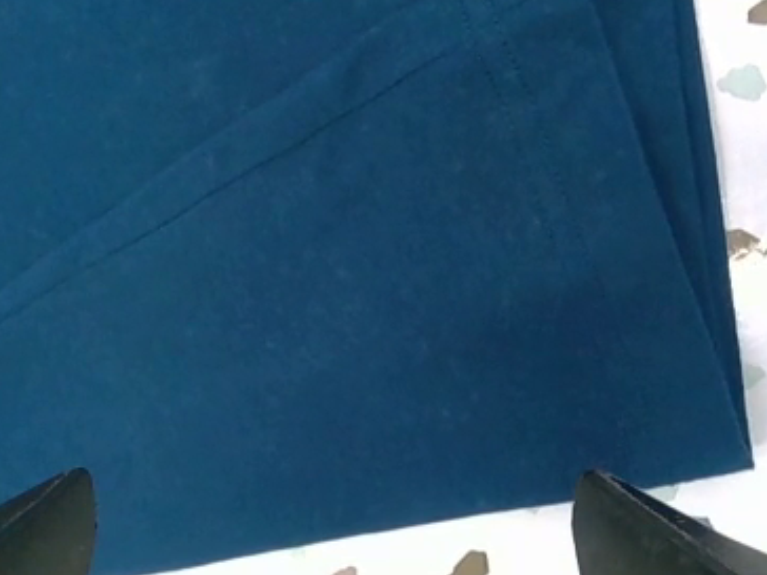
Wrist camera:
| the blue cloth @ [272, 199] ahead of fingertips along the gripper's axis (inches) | 3.7 |
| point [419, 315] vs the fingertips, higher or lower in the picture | higher |
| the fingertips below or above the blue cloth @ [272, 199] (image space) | below |
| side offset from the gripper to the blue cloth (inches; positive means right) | -0.6 |
